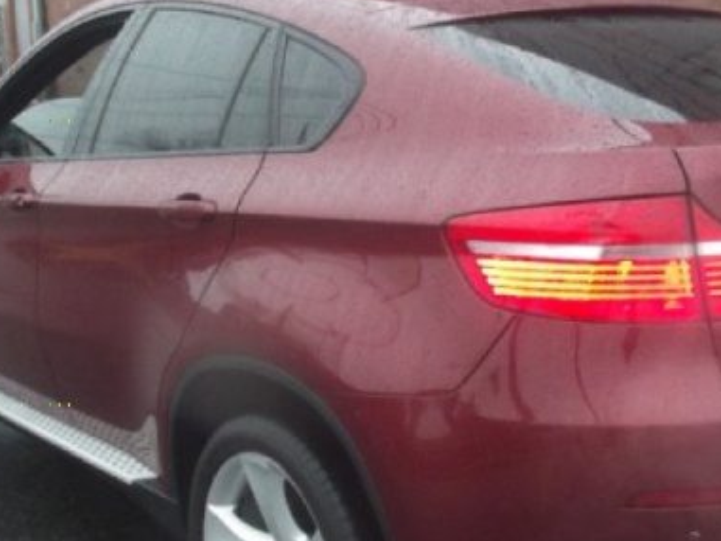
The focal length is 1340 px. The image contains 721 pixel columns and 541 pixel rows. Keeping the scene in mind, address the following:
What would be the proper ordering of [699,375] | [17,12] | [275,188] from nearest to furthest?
[699,375] < [275,188] < [17,12]

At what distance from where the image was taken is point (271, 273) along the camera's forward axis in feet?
9.14

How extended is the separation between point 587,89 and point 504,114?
0.65ft

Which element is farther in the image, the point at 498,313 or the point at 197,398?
the point at 197,398

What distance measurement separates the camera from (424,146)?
8.53ft

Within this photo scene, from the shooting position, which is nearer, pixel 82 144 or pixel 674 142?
pixel 674 142

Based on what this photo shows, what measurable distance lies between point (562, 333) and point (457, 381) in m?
0.21

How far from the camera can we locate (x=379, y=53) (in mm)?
2834

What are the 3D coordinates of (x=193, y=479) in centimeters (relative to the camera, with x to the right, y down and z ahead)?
(-38, 48, 307)

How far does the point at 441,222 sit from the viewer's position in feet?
7.99

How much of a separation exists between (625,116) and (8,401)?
2340mm

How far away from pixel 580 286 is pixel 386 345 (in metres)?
0.39

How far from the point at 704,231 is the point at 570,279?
0.24 metres

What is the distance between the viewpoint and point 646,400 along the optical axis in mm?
2241

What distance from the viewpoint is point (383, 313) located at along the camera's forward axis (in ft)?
8.19

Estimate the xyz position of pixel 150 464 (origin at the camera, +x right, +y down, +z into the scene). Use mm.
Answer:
(-516, 478, 3315)

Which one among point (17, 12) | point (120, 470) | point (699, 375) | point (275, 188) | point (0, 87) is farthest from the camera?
point (17, 12)

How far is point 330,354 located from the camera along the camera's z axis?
2567 millimetres

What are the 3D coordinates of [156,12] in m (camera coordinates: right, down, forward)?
(-0.55, -0.70, 3.68)

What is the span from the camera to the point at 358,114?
279cm

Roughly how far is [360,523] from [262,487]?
1.07ft

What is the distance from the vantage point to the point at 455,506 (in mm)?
2390
